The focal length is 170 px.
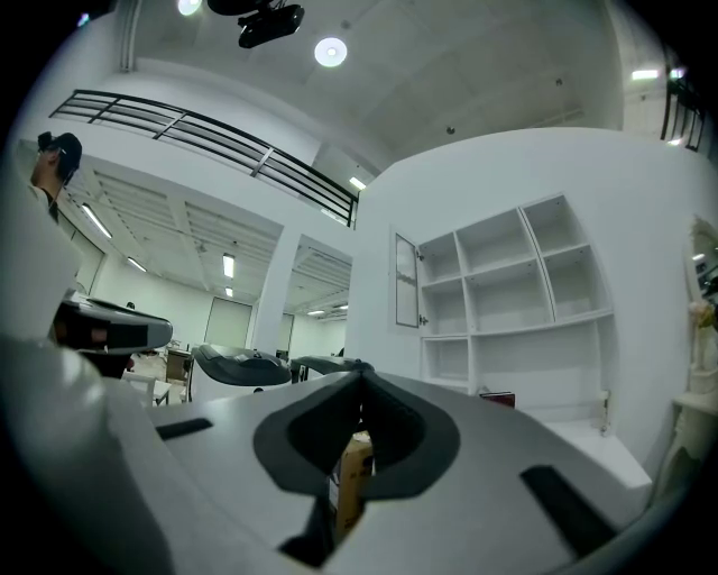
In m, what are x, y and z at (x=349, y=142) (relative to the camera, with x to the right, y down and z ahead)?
(-0.276, -3.220, 3.105)

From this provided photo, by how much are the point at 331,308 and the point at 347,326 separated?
12.949ft

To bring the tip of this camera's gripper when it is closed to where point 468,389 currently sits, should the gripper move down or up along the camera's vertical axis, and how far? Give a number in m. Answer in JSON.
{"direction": "down", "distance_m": 0.468}

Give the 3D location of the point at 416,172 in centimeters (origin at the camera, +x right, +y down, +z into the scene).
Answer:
(67.6, -139.9, 179.9)

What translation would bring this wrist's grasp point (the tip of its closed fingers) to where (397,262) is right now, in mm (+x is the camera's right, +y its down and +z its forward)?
(216, -191, 858)

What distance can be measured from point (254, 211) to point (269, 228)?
11.02 inches

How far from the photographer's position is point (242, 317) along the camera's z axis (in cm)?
593.1

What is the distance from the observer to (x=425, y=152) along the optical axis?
1780mm

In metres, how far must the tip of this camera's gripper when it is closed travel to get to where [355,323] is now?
1.839

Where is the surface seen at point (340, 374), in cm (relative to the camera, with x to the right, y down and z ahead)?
(-1.3, 5.5, 9.8)

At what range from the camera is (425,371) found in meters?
0.920

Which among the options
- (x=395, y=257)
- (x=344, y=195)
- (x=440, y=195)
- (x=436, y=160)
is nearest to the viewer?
(x=395, y=257)

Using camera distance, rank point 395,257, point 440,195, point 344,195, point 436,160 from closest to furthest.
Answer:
point 395,257 < point 440,195 < point 436,160 < point 344,195

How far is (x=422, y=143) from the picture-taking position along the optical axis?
136.24 inches

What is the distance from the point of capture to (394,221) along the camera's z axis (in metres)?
1.865

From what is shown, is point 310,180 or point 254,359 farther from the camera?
point 310,180

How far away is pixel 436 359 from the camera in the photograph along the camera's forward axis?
1028 mm

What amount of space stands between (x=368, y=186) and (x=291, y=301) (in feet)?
15.088

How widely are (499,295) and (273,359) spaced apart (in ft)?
4.591

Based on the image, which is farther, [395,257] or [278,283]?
[278,283]

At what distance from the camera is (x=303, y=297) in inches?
204.76

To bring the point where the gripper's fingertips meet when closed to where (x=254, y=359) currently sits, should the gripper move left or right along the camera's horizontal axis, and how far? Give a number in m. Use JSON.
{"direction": "left", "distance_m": 0.528}

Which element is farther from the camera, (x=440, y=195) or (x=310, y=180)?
(x=310, y=180)

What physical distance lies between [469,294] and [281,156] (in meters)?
3.083

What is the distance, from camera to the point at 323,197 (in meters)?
2.511

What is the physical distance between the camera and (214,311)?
5248 millimetres

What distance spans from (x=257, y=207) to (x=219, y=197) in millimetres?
426
